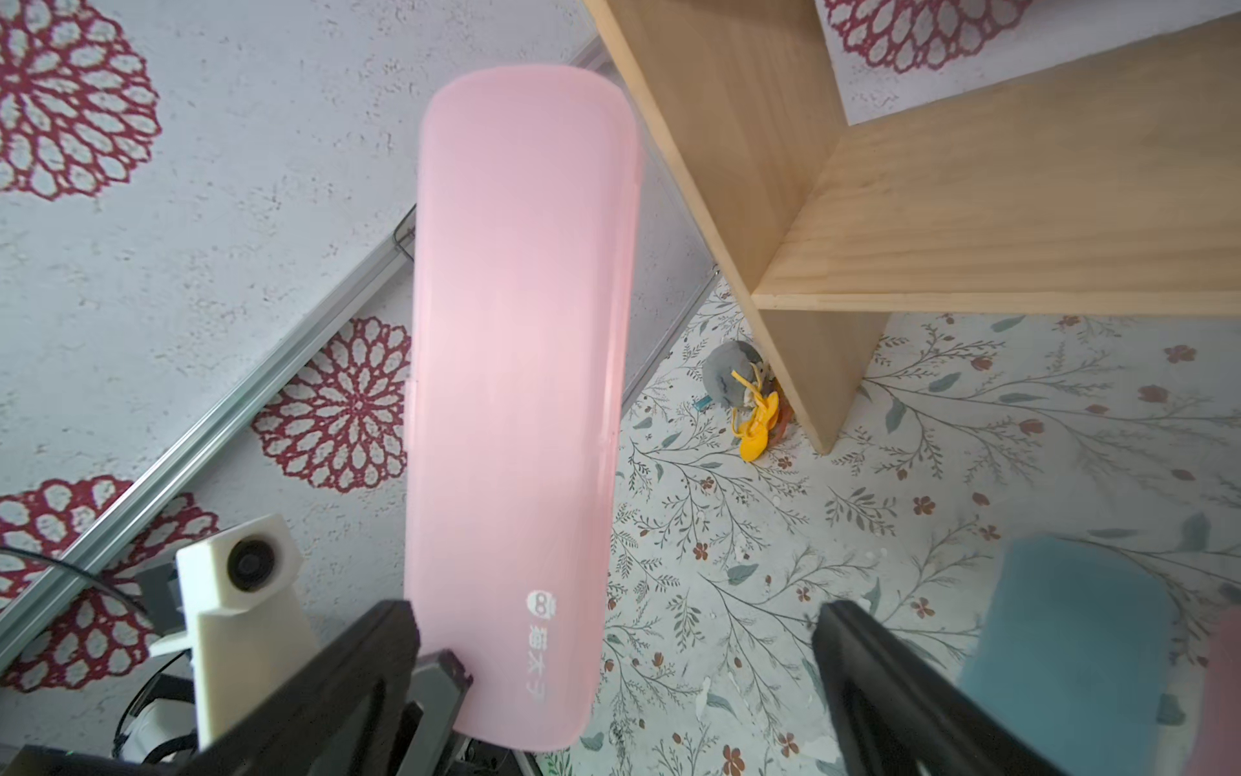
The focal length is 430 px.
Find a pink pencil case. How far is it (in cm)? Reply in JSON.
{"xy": [532, 149], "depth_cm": 13.6}
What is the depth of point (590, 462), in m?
0.143
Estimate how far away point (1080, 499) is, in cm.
31.8
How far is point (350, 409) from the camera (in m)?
0.540
